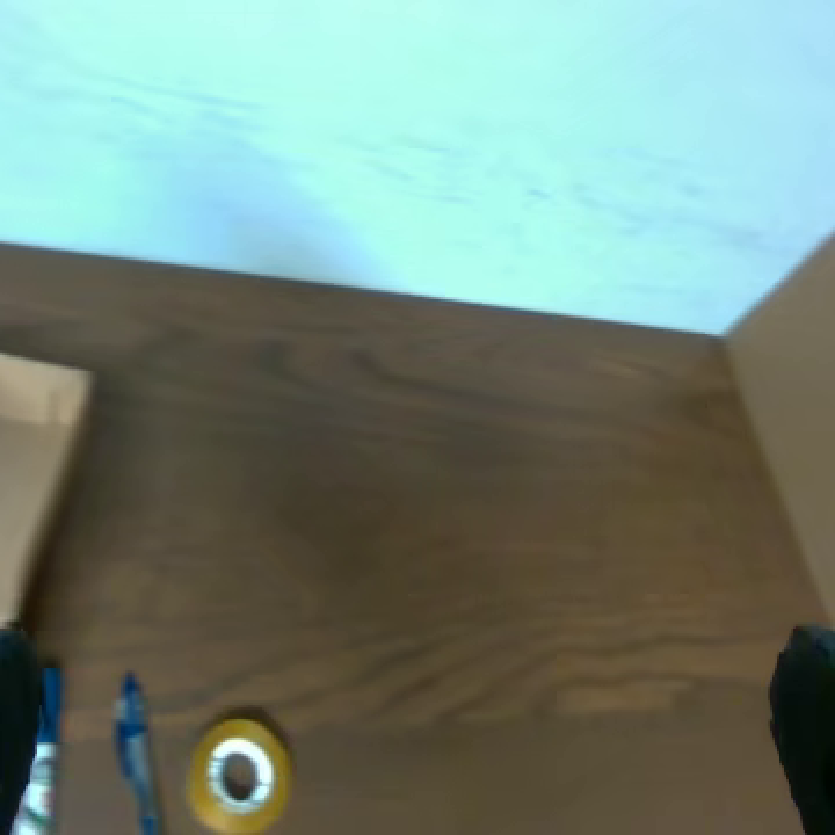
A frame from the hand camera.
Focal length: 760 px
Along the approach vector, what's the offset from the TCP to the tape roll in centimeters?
23 cm
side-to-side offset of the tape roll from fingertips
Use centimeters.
left 10 cm
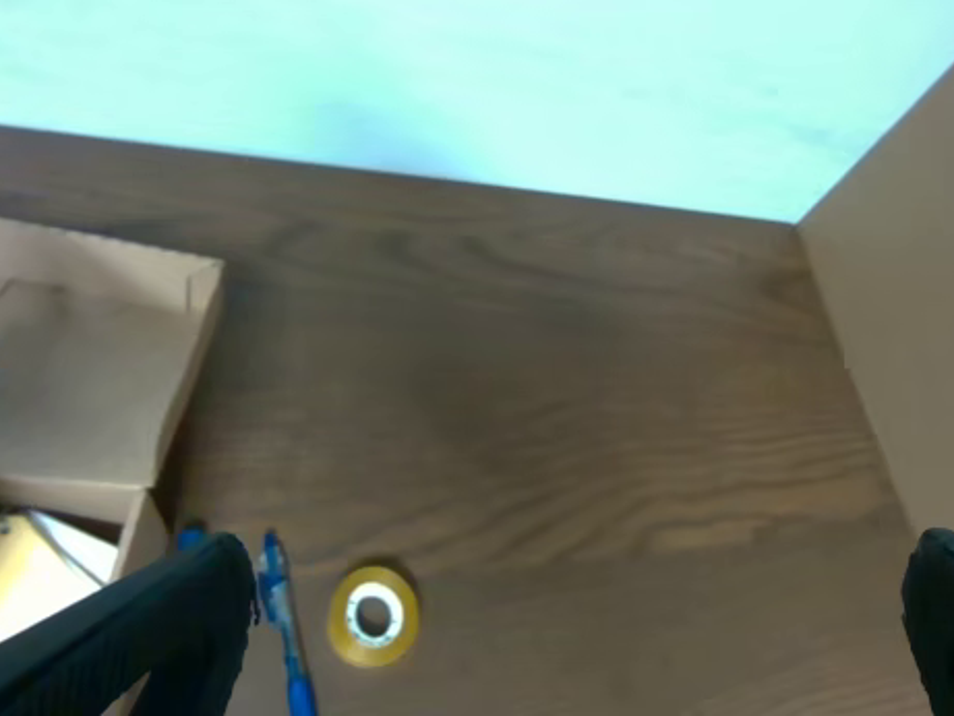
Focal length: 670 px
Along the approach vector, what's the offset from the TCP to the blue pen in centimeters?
24 cm
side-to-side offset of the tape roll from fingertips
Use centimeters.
left 13 cm
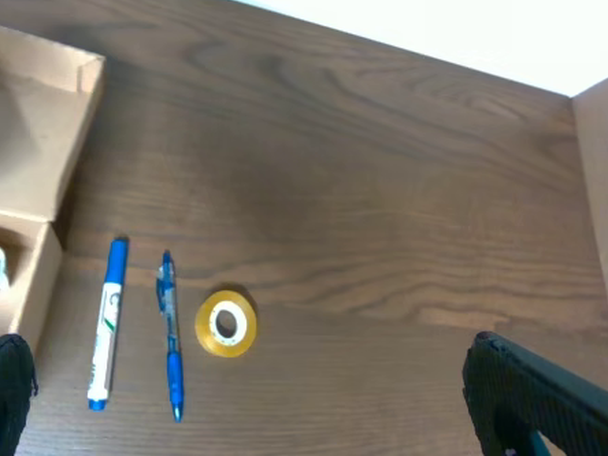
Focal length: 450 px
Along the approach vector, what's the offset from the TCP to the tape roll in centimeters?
23 cm
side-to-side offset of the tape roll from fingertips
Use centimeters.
left 2 cm
